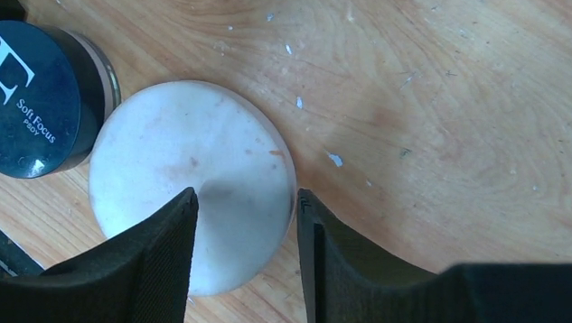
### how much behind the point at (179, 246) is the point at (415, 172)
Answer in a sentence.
Relative to the camera, the point at (415, 172) is deeper than the point at (179, 246) by 0.031 meters.

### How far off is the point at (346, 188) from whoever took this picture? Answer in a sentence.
The depth of the point at (346, 188) is 0.154 meters.

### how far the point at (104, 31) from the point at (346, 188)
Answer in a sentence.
From the point at (104, 31) to the point at (346, 188) it is 0.123 meters.

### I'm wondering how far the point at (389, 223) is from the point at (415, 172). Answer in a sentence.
Going straight from the point at (415, 172) to the point at (389, 223) covers 0.022 meters.

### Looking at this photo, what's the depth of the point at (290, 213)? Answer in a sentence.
The scene depth at the point at (290, 213) is 0.150 meters.

